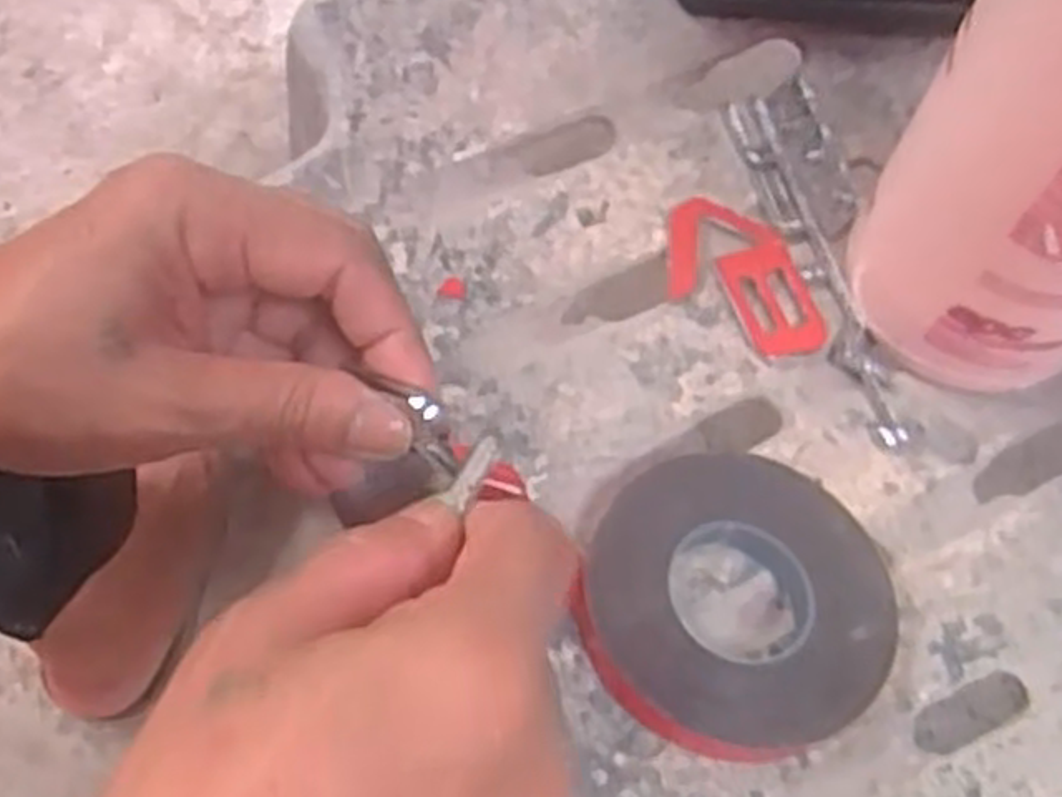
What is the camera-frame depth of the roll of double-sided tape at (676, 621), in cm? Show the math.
Edge pixels: (572, 607), (899, 607)
Physical span across the line of sight ≈ 8.8 cm
Span in pixels = 899 − 572 = 327 px
Focal length ≈ 1220 px
Distance = focal length × physical span / span in pixels = 1220 × 8.8 / 327 = 32.8 cm
